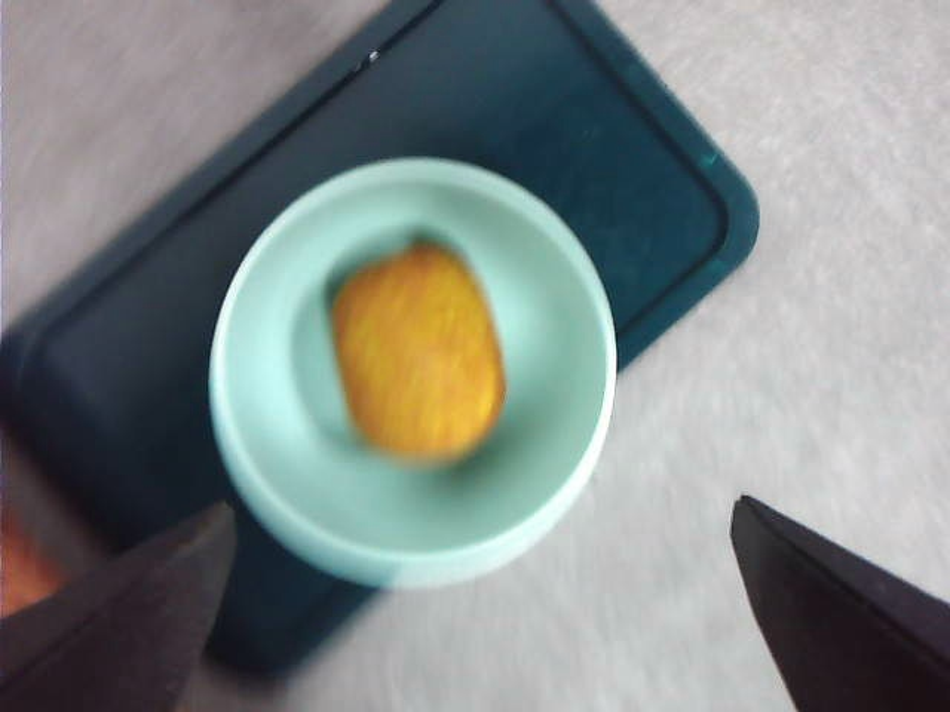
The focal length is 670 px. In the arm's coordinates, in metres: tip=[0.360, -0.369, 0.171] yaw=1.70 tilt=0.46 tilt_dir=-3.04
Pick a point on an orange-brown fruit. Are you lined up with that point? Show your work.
Orange-brown fruit: at (416, 371)
Spot straight below the gripper: (486, 473)
Error right in the image ≈ -0.022 m
Error up in the image ≈ 0.034 m
Image right, in the arm's axes = (cos(yaw), sin(yaw)) = (cos(1.70), sin(1.70)) = (-0.129, 0.992)
Image up, in the arm's axes = (-sin(yaw), cos(yaw)) = (-0.992, -0.129)
Move = error right × image right + error up × image up = -0.022 × (-0.129, 0.992) + 0.034 × (-0.992, -0.129) = (-0.031, -0.026) m
Goal = tip + move = (0.360, -0.369) + (-0.031, -0.026) = (0.329, -0.395) m
Distance to move = √((-0.031)² + (-0.026)²) = 0.040 m
Lined up (within 0.02 m)? 0.040 ≥ 0.02, so no
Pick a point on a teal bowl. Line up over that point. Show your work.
Teal bowl: at (284, 490)
Spot straight below the gripper: (486, 473)
Error right in the image ≈ -0.063 m
Error up in the image ≈ -0.003 m
Image right, in the arm's axes = (cos(yaw), sin(yaw)) = (cos(1.70), sin(1.70)) = (-0.129, 0.992)
Image up, in the arm's axes = (-sin(yaw), cos(yaw)) = (-0.992, -0.129)
Move = error right × image right + error up × image up = -0.063 × (-0.129, 0.992) + (-0.003) × (-0.992, -0.129) = (0.011, -0.062) m
Goal = tip + move = (0.360, -0.369) + (0.011, -0.062) = (0.371, -0.431) m
Distance to move = √(0.011² + (-0.062)²) = 0.063 m
Lined up before the move (within 0.02 m)? 0.063 ≥ 0.02, so no
